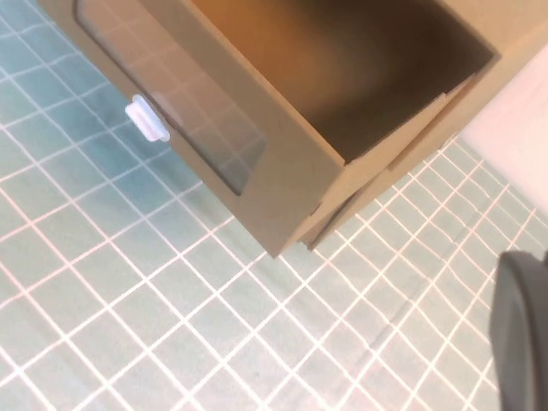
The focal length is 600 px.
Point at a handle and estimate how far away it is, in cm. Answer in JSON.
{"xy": [148, 121], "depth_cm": 42.8}
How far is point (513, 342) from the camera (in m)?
0.104
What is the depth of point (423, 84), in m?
0.596
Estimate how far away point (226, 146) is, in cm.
39.5
